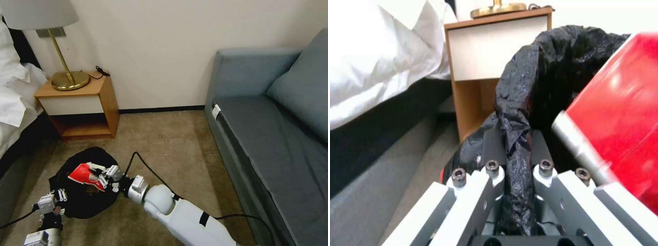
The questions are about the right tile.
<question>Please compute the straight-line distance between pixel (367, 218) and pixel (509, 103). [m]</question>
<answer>0.528 m</answer>
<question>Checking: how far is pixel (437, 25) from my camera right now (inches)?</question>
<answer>19.4 in</answer>
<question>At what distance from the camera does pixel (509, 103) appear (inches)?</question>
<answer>4.3 in</answer>
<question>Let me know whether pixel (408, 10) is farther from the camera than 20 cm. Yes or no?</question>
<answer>yes</answer>
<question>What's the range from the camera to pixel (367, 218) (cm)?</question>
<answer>44.7 cm</answer>
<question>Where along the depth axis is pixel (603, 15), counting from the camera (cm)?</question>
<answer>77.0 cm</answer>
